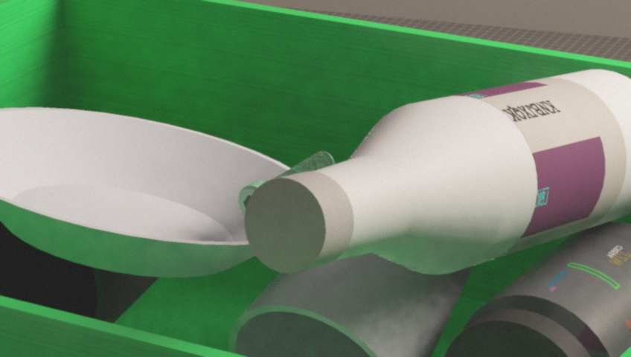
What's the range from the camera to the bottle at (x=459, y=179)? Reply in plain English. Relative to the camera, the bottle at (x=459, y=179) sits at a depth of 77.0 centimeters.
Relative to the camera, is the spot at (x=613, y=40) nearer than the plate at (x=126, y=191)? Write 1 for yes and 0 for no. 0
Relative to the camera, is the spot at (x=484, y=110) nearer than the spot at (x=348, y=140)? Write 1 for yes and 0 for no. 1
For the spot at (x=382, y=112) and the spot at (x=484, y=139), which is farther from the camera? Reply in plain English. Between the spot at (x=382, y=112) and the spot at (x=484, y=139), the more distant from the lens is the spot at (x=382, y=112).
